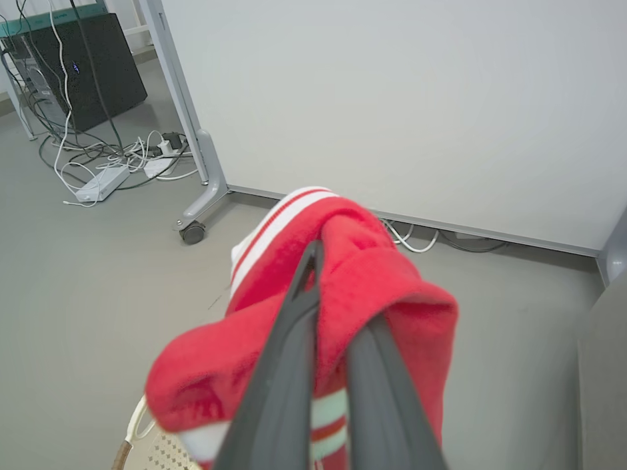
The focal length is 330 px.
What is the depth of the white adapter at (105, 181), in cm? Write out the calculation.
Real span: about 19.7 cm
Edges: (82, 202), (123, 166)
Span in the image = sqrt((123 - 82)^2 + (202 - 166)^2) = 55 px
Depth = focal length * real span / span in the image = 330 * 19.7 / 55 = 118.2 cm
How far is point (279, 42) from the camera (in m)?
0.621
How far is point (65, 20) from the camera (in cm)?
130.7
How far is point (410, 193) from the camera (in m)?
0.721
